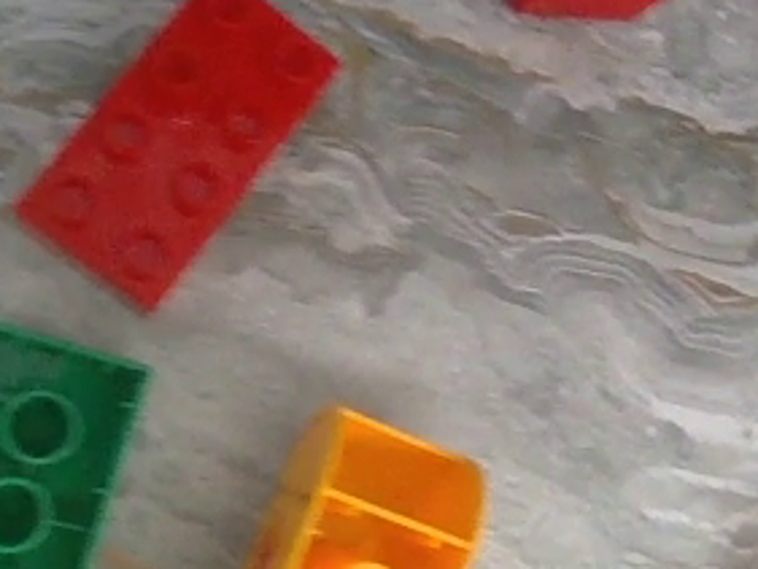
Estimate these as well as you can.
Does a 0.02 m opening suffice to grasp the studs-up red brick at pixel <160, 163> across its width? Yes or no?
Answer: No
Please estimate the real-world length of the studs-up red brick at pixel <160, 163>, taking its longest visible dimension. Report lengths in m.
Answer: 0.063 m
